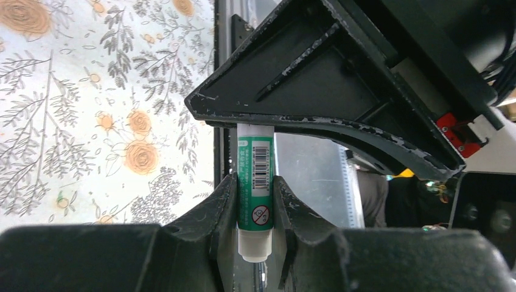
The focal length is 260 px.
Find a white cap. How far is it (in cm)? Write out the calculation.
Location: (255, 240)
Edges: (254, 231), (254, 262)
Size in the image = 262 - 231 = 31 px
Actual size: about 1.6 cm
Distance = focal length * actual size / size in the image = 260 * 1.6 / 31 = 13.4 cm
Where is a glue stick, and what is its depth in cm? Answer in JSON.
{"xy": [255, 163], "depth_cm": 13.2}
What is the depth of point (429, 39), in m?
0.100
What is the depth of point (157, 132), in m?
0.323
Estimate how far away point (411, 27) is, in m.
0.100
